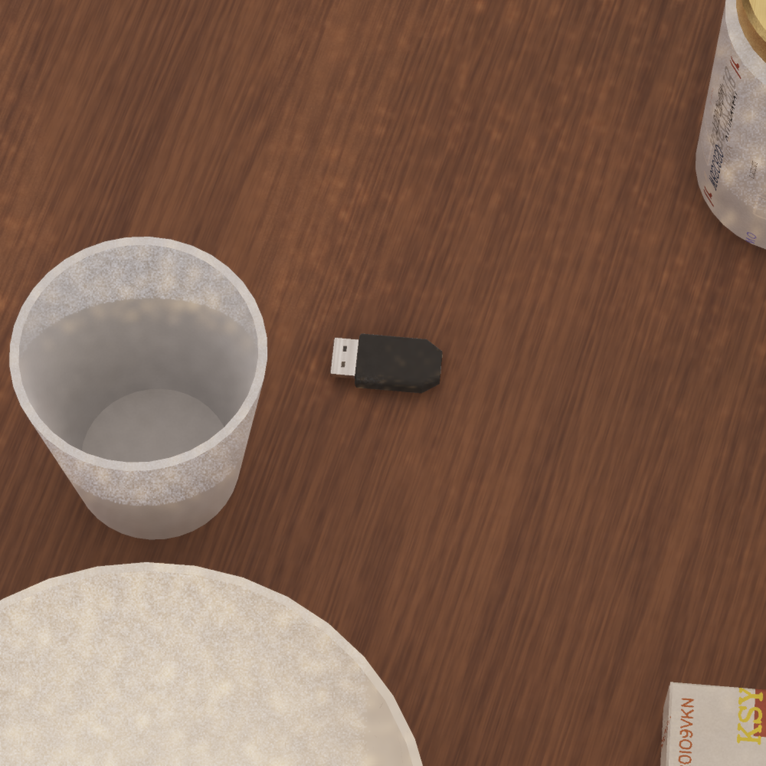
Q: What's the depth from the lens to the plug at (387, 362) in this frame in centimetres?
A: 110.7
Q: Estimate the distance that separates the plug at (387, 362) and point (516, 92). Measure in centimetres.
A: 12.4
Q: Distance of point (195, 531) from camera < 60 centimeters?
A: nope
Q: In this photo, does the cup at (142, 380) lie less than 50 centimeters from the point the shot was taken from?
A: nope
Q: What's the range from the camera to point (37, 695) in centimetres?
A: 104.3
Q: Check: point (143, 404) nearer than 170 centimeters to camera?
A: yep
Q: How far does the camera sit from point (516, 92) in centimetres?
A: 116.2
